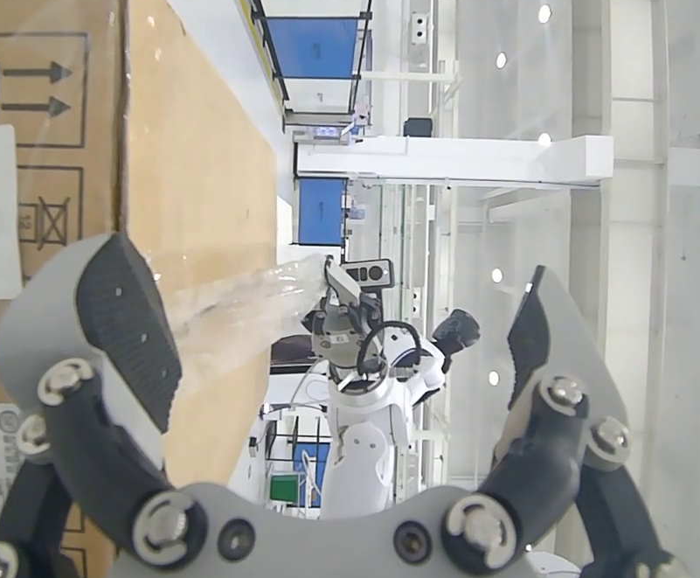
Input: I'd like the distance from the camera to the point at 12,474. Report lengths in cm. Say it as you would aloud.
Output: Twelve centimetres.
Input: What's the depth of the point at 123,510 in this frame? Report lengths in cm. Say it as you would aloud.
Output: Six centimetres.
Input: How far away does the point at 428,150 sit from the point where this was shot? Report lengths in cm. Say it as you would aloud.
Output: Six hundred forty-eight centimetres.
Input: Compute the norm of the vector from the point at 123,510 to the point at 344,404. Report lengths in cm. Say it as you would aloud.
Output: Forty-three centimetres.
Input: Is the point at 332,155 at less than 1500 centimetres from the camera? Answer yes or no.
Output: Yes.
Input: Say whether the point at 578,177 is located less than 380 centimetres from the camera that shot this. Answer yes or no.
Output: No.
